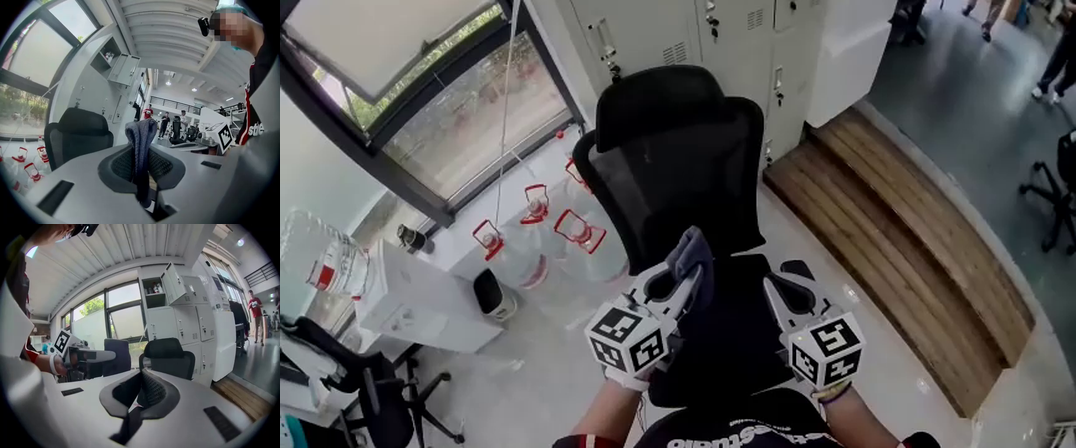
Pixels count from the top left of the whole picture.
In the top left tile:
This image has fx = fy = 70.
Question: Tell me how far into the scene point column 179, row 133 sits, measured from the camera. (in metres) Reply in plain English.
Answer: The estimated depth of point column 179, row 133 from the camera is 1.78 metres.

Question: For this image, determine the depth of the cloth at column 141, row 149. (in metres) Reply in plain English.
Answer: From where the picture was taken, the cloth at column 141, row 149 is about 0.08 metres away.

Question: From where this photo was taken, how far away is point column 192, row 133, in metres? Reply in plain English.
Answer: Point column 192, row 133 is at a depth of 3.24 metres.

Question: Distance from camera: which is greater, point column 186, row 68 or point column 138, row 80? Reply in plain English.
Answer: Of point column 186, row 68 and point column 138, row 80, the one farther from the camera is point column 138, row 80.

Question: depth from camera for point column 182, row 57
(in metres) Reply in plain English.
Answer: Point column 182, row 57 is at a depth of 1.36 metres.

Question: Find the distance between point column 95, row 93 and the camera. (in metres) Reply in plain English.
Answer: From where the picture was taken, point column 95, row 93 is about 0.53 metres away.

